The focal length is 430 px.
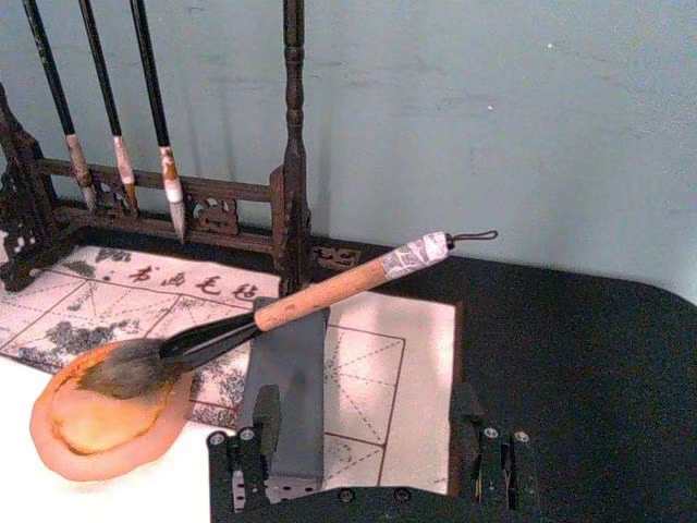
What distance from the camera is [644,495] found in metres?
0.25

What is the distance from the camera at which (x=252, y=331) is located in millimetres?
258

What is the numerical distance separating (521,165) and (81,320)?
41.2cm

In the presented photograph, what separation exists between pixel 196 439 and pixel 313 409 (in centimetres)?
9.8

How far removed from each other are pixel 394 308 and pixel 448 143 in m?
0.17

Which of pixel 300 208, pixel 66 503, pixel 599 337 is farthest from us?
pixel 599 337

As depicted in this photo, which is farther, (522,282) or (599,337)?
(522,282)

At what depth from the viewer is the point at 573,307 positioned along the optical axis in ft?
1.29

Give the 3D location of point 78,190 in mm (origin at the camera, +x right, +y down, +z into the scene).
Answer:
(-335, -90, 534)

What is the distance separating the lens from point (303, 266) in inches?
14.71

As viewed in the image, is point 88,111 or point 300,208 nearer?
point 300,208

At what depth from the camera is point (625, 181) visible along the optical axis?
38.7 cm

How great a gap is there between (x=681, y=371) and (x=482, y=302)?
0.16 metres

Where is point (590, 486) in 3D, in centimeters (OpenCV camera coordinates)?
(14.6, 13.4, 25.4)

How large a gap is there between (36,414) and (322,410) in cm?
18.3

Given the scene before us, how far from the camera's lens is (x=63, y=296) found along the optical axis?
38.1cm

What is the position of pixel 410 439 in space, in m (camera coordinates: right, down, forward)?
(0.041, 0.113, 0.273)

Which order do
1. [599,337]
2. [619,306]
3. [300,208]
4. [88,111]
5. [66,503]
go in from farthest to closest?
[88,111] > [619,306] > [599,337] > [300,208] > [66,503]

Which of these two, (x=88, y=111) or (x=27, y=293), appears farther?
(x=88, y=111)

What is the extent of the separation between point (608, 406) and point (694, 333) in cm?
14.0

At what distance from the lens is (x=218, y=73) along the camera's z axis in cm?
41.7

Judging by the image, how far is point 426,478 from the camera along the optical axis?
25.2 centimetres

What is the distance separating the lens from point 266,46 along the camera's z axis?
0.39 m
